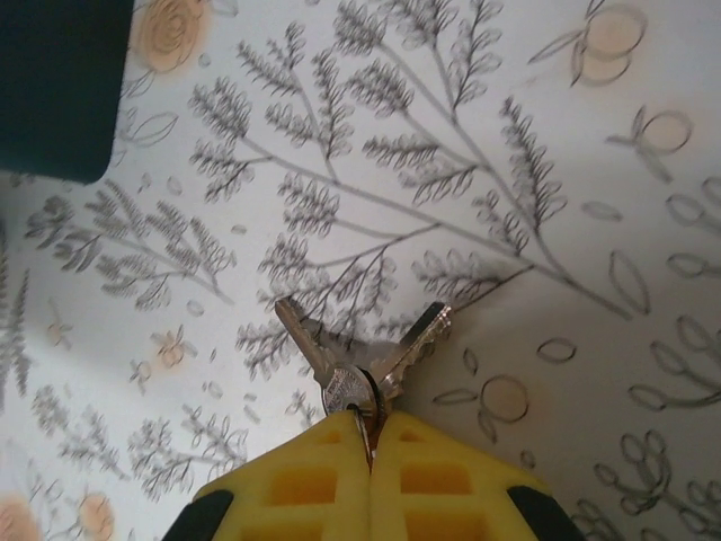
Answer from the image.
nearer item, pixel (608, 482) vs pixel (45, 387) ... Pixel (608, 482).
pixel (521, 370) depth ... 8 cm.
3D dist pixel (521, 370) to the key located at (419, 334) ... 2 cm.
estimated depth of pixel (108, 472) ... 14 cm.
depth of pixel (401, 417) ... 9 cm.
